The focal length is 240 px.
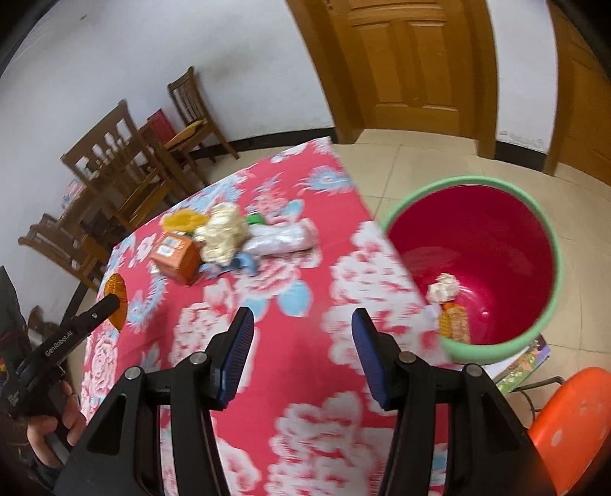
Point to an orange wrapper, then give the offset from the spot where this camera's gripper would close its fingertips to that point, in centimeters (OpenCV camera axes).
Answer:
(454, 324), offset (27.2, 9.3, 21.8)

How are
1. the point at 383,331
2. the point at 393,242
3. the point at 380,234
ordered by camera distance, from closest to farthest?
the point at 383,331
the point at 380,234
the point at 393,242

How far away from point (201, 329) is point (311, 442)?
0.164 m

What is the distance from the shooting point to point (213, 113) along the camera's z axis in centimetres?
159.9

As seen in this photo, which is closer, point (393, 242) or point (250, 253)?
point (250, 253)

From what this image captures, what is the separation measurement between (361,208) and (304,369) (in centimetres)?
18.0

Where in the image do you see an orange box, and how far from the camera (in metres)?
(175,258), 0.244 metres

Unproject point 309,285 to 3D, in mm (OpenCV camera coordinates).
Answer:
(6, 31, 222)

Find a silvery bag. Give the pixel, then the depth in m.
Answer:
[282,239], 0.229 m

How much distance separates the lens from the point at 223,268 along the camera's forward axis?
0.267 m

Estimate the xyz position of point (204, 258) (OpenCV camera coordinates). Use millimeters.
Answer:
(-114, 7, 256)

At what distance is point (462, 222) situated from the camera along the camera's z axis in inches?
11.93

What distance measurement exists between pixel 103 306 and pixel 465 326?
52.6cm

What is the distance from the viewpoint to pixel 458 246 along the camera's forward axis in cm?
34.2

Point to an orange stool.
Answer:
(572, 412)

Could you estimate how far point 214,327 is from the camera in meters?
0.229

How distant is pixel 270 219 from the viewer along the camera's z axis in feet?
0.987

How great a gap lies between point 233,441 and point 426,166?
129.0cm

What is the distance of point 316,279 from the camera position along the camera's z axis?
0.223 metres

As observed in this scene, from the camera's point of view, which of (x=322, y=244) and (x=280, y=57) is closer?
(x=322, y=244)

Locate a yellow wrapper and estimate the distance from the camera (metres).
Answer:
(183,221), 0.252 metres

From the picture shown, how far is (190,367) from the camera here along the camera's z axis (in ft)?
0.222
